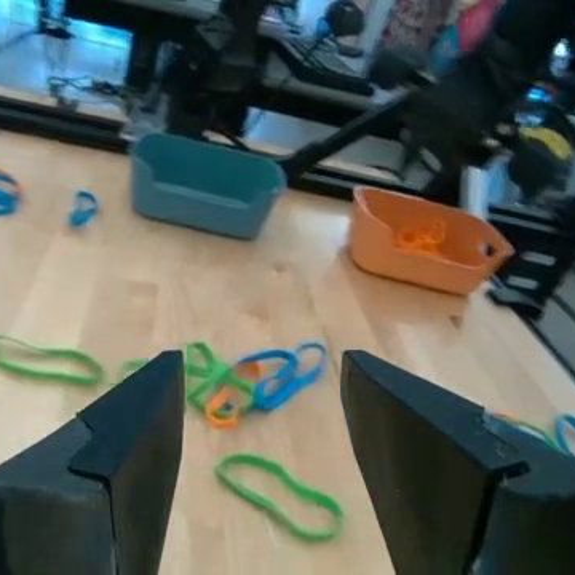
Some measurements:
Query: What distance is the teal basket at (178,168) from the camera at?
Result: 58.0 centimetres
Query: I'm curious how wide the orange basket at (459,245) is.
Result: 15.5 centimetres
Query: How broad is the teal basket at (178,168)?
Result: 13.8 centimetres
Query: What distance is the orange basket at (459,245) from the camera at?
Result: 58.1 centimetres
